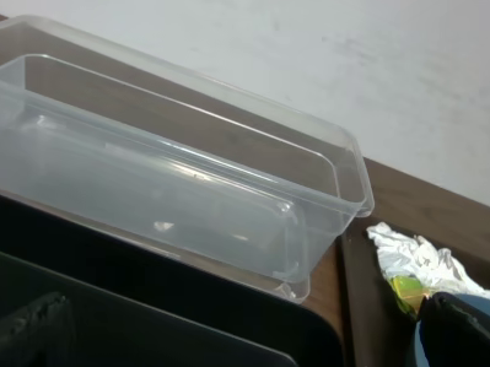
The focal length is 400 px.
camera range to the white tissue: 39.8 cm.
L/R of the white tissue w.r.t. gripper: Right.
